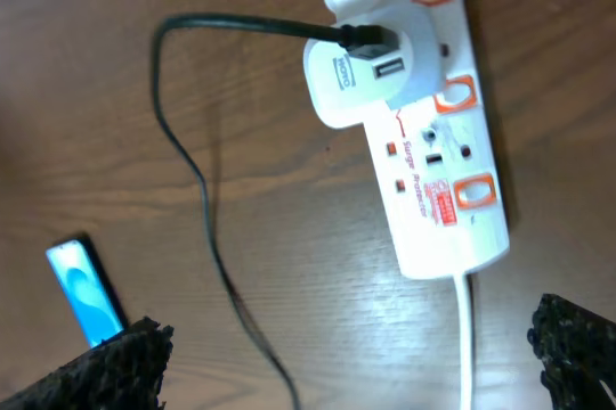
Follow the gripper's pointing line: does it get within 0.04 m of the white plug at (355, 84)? No.
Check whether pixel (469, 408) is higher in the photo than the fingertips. No.
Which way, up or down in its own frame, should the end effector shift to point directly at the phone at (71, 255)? Down.
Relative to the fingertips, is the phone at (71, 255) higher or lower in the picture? Higher.
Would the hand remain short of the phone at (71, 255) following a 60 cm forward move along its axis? No.
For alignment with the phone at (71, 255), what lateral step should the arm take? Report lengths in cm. 28.3 cm to the left.
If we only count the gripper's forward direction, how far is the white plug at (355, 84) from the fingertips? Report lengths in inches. 4.5 in.
